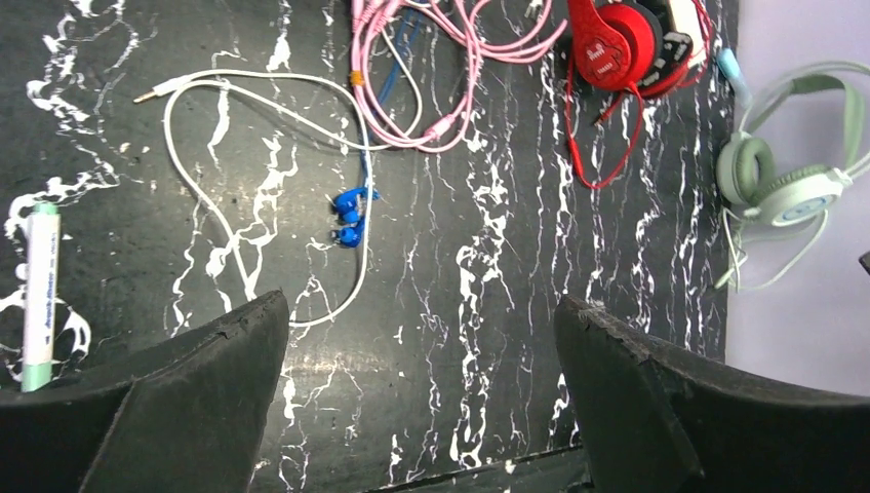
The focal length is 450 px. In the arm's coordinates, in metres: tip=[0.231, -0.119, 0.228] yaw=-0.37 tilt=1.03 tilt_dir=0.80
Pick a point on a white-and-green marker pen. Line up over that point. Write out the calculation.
White-and-green marker pen: pixel (43, 221)
Going straight down, the gripper lands at: (265, 281)
Offset right in the picture ~ -0.128 m
Offset up in the picture ~ 0.038 m
Picture right, in the arm's axes = (cos(yaw), sin(yaw)) = (cos(-0.37), sin(-0.37)) = (0.932, -0.362)
Picture up, in the arm's axes = (-sin(yaw), cos(yaw)) = (0.362, 0.932)
Move = offset right * picture right + offset up * picture up = -0.128 * (0.932, -0.362) + 0.038 * (0.362, 0.932) = (-0.106, 0.082) m
New position = tip + move = (0.231, -0.119) + (-0.106, 0.082) = (0.125, -0.037) m
Distance to move = sqrt((-0.106)**2 + 0.082**2) = 0.134 m
Lined up to begin with (within 0.02 m)? 0.134 >= 0.02, so no
